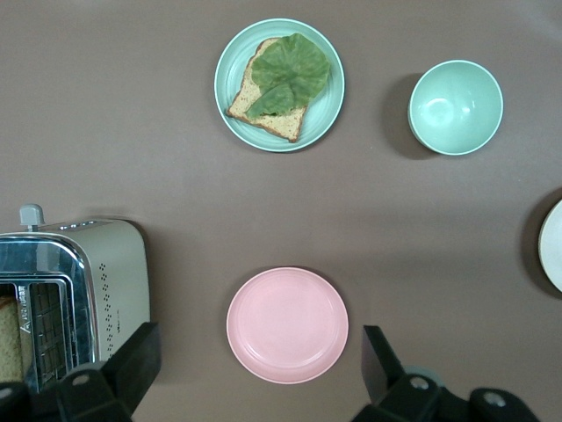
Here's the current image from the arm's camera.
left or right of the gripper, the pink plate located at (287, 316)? Easy: right.
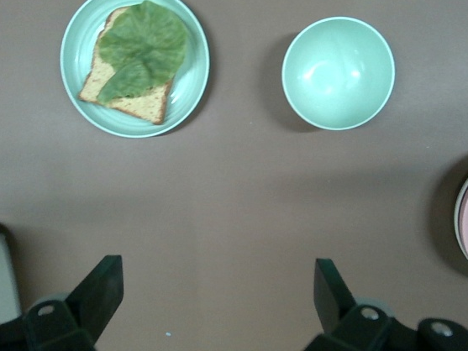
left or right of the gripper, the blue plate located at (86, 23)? Easy: left.
